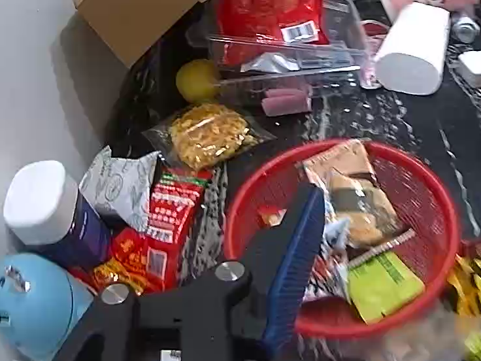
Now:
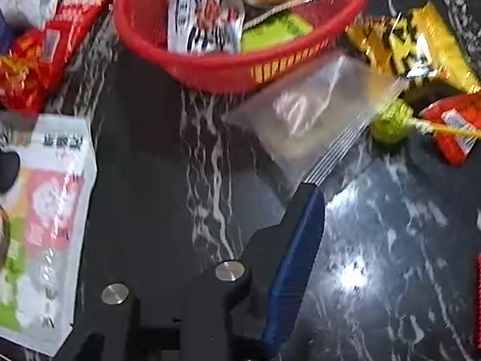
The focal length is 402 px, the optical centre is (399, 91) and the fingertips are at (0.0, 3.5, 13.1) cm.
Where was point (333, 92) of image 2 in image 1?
[432, 340]
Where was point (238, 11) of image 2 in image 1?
[341, 255]
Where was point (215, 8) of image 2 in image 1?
[323, 263]
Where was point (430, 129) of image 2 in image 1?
out of view
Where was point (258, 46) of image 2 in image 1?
[363, 292]
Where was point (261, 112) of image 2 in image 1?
[370, 347]
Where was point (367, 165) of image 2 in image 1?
out of view
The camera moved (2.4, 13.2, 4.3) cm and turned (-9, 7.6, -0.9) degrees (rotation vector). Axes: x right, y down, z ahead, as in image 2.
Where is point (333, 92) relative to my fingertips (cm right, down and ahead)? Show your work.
Same point in image 1: (432, 340)
Lens distortion: too large to triangulate
Depth: about 22.0 cm
Right of the camera = (x - centre x) * depth / focal length = (333 - 399) * 22.0 / 402 = -3.6 cm
Down from the camera = (y - centre y) * depth / focal length = (92 - 91) * 22.0 / 402 = 0.1 cm
From the fingertips = (right, down, depth) - fingertips = (-3.6, 0.1, 22.0) - (0.0, 3.5, 13.1) = (-3.6, -3.4, 8.9) cm
Between the fingers? no
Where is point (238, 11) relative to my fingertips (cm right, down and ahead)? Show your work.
Same point in image 1: (341, 255)
Lens distortion: too large to triangulate
Depth: about 24.5 cm
Right of the camera: about -10.6 cm
Down from the camera: about -5.2 cm
From the fingertips = (right, down, depth) - fingertips = (-10.6, -5.2, 24.5) - (0.0, 3.5, 13.1) = (-10.6, -8.7, 11.4) cm
Between the fingers? no
